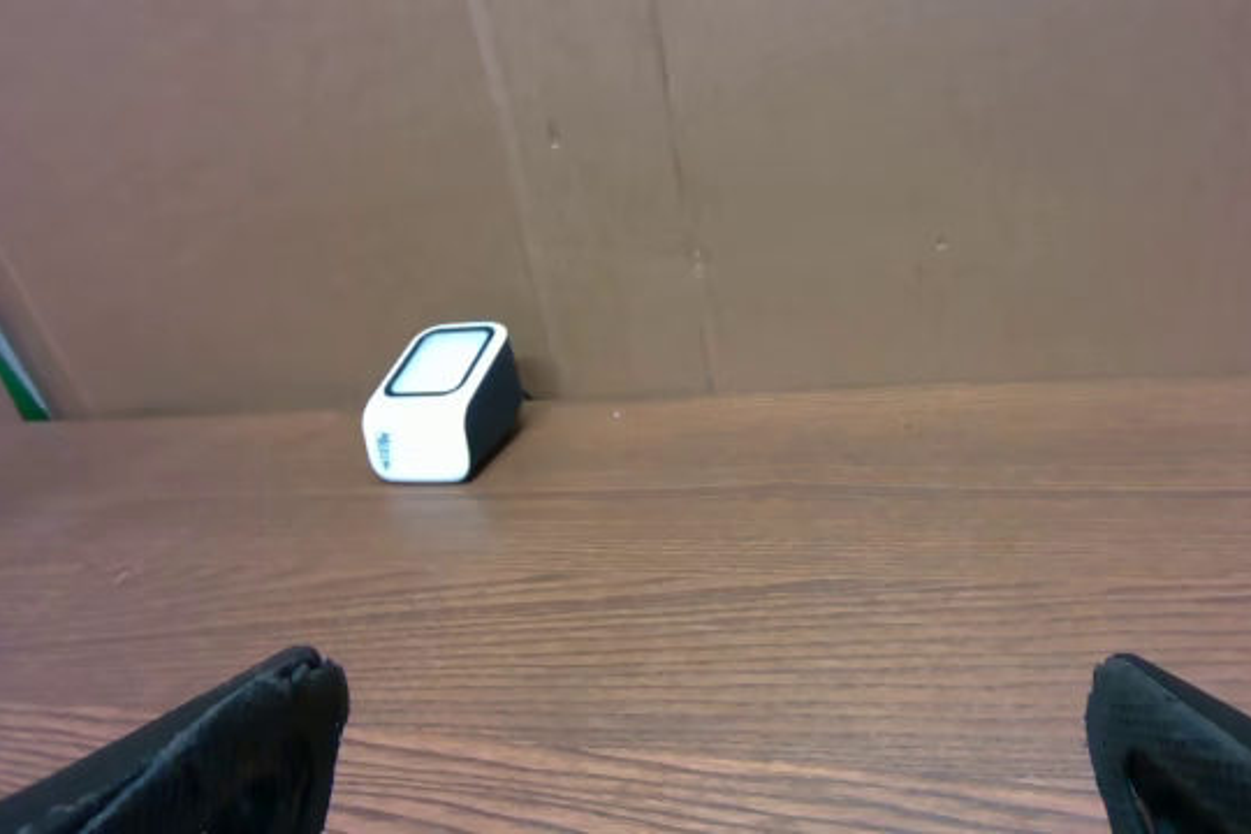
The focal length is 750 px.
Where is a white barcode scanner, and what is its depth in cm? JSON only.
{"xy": [441, 415], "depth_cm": 55.5}
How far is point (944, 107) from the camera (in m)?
0.532
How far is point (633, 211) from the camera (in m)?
0.614
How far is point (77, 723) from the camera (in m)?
0.383
